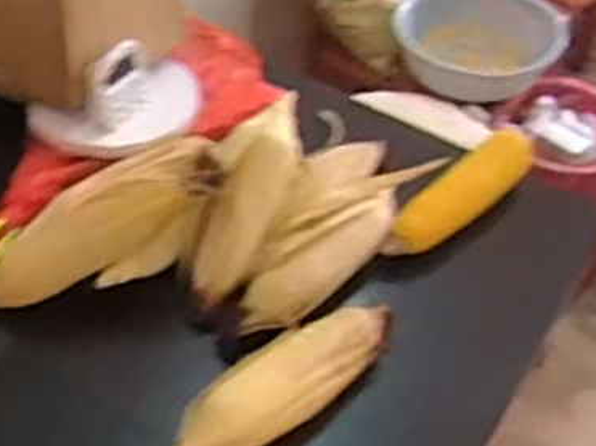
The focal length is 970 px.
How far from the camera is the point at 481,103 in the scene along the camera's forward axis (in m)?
1.636

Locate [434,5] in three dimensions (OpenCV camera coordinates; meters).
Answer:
(0.233, -0.373, 1.683)

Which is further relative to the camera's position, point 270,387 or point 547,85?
point 547,85

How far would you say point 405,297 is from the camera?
1030 mm

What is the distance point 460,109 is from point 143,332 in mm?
782

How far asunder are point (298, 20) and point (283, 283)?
2.876 feet

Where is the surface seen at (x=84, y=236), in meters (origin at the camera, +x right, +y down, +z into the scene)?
(-0.208, 0.013, 0.936)

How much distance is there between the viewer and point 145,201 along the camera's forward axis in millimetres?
932

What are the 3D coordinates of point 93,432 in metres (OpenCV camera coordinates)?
(-0.205, 0.211, 0.968)

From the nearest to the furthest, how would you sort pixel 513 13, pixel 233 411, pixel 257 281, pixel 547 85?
pixel 233 411, pixel 257 281, pixel 513 13, pixel 547 85

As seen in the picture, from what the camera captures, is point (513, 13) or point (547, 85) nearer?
point (513, 13)

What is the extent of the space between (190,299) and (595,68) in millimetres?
1574

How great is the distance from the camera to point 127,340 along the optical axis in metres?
0.978

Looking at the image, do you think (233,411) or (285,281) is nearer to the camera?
(233,411)

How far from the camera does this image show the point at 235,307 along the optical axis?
94.0 centimetres

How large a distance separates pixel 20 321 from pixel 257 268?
0.240 m

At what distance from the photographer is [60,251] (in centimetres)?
93.6

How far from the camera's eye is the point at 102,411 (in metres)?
0.971

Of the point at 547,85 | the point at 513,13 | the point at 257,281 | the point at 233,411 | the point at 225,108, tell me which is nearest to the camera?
the point at 233,411

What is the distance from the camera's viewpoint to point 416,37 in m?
1.638

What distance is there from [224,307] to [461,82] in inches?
32.56

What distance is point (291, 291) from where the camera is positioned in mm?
963

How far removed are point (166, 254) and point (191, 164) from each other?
11.0cm
